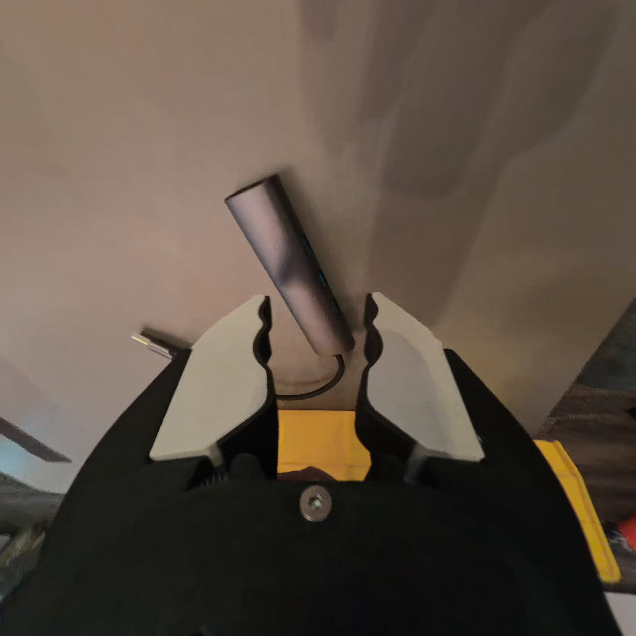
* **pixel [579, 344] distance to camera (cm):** 17.2
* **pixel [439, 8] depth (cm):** 9.0
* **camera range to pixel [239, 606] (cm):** 3.8
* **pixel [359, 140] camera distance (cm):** 11.5
